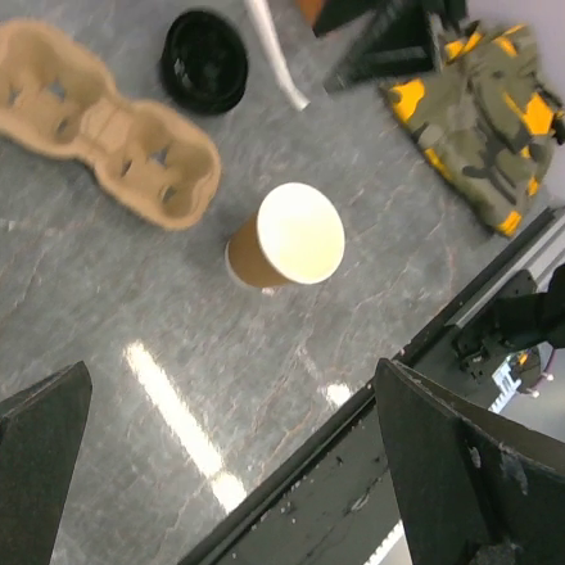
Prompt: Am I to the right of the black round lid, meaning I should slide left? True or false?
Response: true

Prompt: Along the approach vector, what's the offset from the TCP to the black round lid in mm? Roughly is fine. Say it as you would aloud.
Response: four hundred thirty-five millimetres

